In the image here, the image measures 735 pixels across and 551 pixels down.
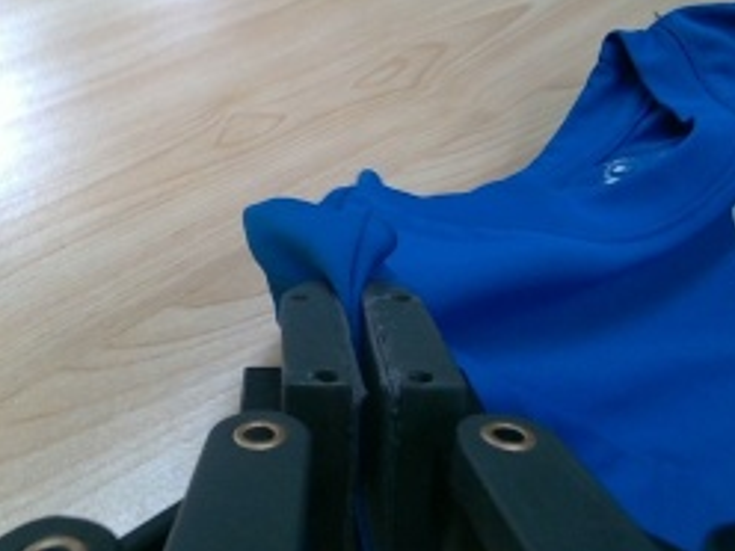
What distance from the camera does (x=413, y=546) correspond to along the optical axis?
81 mm

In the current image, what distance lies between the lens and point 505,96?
11.24 inches

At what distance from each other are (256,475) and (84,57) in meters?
0.237

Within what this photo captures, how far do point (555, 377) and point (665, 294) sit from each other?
0.176 feet

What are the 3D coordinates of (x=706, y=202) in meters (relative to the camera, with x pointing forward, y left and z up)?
(0.198, -0.096, 0.021)

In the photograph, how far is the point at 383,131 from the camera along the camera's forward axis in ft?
0.830

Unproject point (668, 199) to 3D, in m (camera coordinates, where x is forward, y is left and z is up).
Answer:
(0.199, -0.087, 0.022)

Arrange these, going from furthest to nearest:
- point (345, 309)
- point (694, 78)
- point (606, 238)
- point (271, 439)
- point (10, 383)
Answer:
point (694, 78)
point (606, 238)
point (10, 383)
point (345, 309)
point (271, 439)

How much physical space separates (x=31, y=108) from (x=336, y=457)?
20.5 cm

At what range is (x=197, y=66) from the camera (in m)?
0.257

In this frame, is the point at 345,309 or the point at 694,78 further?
the point at 694,78

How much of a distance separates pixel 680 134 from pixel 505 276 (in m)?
0.090

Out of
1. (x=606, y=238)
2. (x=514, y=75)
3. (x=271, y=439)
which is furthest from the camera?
(x=514, y=75)

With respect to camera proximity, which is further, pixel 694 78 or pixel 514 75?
pixel 514 75

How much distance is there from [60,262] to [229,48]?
131mm

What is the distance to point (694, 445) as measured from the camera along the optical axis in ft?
0.626

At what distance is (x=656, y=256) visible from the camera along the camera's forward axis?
0.646 ft

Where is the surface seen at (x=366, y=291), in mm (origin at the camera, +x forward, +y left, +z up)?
(112, 1, -3)

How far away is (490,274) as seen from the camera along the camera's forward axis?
167 millimetres

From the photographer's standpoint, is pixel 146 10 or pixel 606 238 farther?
pixel 146 10

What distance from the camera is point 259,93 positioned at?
25.4 centimetres

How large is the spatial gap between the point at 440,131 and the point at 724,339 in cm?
12.2

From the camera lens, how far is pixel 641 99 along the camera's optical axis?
0.231 meters
